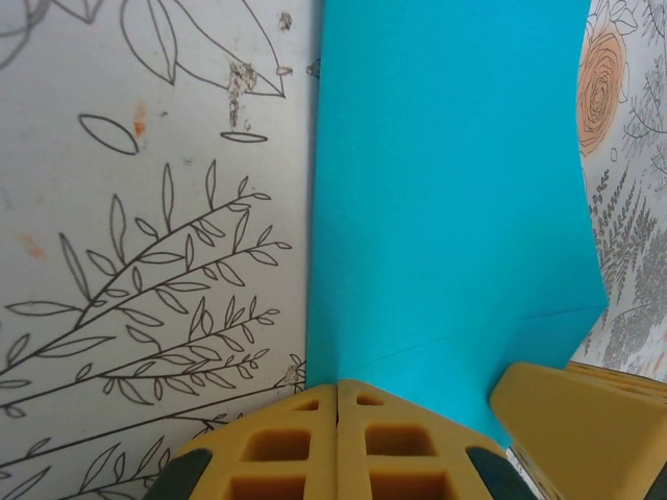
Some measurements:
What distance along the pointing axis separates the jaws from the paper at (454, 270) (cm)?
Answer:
2.5 cm
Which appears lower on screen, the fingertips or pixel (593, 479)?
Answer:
pixel (593, 479)
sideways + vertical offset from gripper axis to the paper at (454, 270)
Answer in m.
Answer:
right 0.031 m, up 0.021 m
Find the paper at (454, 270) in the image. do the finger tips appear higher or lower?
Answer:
lower
